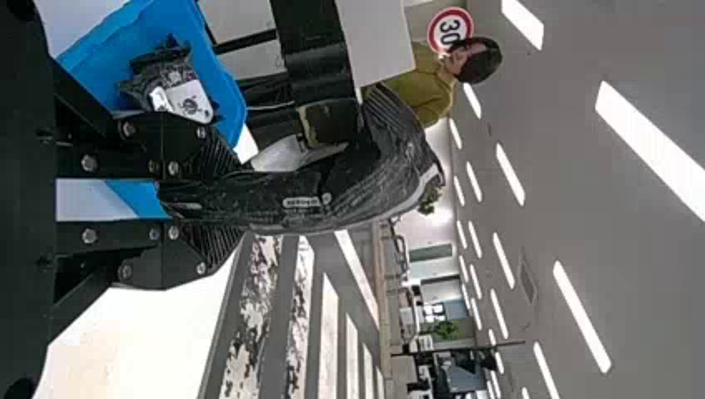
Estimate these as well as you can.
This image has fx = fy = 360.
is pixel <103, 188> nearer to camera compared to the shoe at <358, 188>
No.

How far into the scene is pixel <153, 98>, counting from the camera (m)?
0.46 meters.

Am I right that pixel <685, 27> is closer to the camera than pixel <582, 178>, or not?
Yes.

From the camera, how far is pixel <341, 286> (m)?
4.52 meters.

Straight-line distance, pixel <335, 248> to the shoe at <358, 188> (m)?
4.52 meters.

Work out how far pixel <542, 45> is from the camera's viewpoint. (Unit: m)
3.97 meters.

